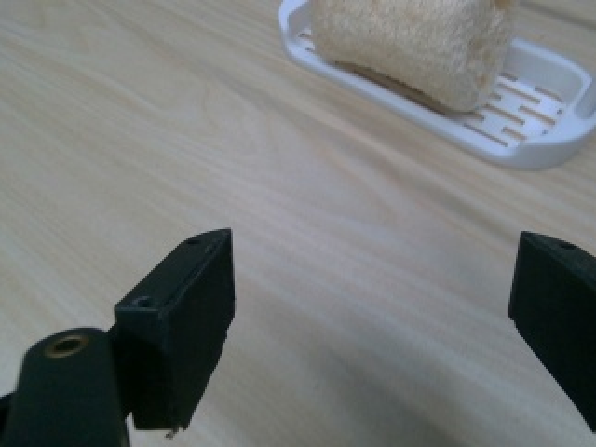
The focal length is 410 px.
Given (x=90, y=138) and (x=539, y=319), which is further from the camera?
(x=90, y=138)

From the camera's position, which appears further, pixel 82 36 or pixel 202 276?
pixel 82 36

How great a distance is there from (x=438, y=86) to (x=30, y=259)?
0.177 m

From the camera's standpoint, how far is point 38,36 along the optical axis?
0.812ft

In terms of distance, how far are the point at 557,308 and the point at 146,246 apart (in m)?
0.142

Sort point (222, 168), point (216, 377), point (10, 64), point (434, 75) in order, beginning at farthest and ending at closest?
point (10, 64)
point (222, 168)
point (434, 75)
point (216, 377)

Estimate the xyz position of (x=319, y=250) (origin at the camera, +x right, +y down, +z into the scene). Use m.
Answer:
(0.009, 0.010, 0.157)

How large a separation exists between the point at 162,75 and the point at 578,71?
20.4 cm

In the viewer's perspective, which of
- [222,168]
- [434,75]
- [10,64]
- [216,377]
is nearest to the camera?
[216,377]

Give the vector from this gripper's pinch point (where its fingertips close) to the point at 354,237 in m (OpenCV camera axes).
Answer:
(0.004, -0.001, 0.047)

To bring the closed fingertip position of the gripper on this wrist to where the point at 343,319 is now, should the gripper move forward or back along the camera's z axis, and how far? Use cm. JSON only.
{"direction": "forward", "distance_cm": 3.1}

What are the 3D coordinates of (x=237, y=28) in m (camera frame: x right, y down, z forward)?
(-0.034, -0.112, 0.236)

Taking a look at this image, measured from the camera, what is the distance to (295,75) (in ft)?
0.691

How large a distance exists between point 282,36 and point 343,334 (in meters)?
0.158

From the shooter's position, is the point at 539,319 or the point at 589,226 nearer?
the point at 539,319

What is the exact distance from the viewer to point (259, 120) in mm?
196

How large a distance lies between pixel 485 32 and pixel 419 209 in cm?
7.6

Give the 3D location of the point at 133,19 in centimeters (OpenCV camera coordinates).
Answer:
(-9.7, -12.1, 24.9)

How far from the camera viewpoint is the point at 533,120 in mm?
178

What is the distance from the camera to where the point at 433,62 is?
15.4 cm

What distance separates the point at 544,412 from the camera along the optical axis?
12.0 cm

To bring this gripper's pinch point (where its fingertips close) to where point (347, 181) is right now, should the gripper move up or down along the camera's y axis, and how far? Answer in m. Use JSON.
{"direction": "up", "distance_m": 0.024}

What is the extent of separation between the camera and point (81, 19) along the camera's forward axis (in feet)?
0.829

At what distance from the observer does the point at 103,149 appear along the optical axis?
7.65 inches

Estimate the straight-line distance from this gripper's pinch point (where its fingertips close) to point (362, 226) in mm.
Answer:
50

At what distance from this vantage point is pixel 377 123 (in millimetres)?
188

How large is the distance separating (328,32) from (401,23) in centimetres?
3.7
